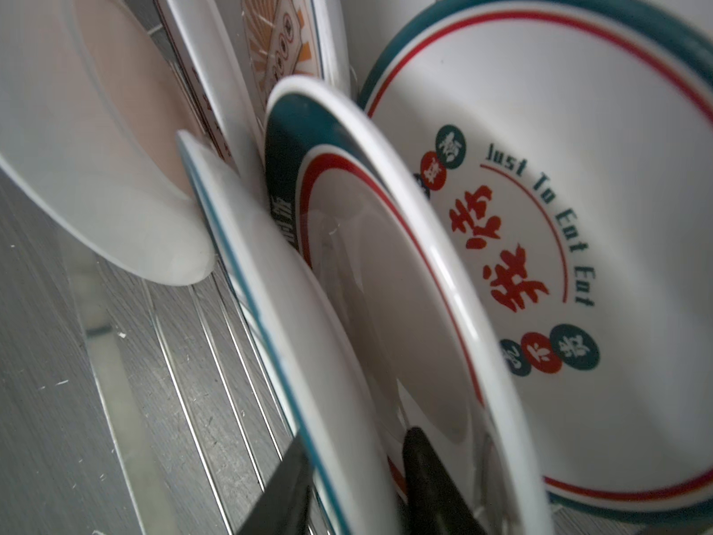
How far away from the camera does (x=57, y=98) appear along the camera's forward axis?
90 mm

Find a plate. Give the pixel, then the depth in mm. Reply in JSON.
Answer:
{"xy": [624, 240], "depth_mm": 85}

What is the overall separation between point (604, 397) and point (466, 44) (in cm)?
12.4

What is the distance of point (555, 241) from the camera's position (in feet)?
0.34

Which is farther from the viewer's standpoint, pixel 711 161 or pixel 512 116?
pixel 512 116

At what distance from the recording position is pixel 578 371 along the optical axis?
11.0 cm

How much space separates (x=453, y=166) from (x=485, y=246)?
0.04 metres

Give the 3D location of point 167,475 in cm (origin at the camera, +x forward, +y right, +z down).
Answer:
(22.5, -14.0, 14.5)

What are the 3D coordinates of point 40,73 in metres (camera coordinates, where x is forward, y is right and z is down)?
(0.086, -0.088, -0.051)

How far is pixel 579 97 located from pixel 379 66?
0.08 meters

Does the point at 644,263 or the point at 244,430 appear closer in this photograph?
the point at 644,263

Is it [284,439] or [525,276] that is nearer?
[525,276]

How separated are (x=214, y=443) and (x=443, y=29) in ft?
0.89

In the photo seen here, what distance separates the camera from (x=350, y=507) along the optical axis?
5.9cm

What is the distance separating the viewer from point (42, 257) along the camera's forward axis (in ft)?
0.90

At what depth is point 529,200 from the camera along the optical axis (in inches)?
4.14

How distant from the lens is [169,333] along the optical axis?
248mm

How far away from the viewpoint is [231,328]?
0.790ft
